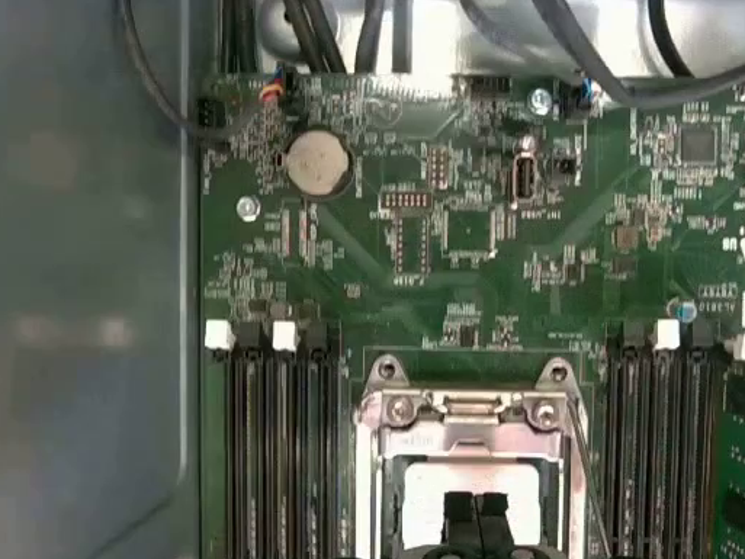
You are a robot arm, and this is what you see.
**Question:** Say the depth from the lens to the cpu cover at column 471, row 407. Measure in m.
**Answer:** 0.184 metres.

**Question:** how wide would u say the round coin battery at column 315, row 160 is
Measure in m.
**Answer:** That'd be about 0.020 metres.

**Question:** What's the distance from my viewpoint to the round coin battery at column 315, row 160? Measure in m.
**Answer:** Somewhere near 0.182 metres.

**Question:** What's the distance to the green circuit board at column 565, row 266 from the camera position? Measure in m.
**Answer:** About 0.187 metres from the camera.

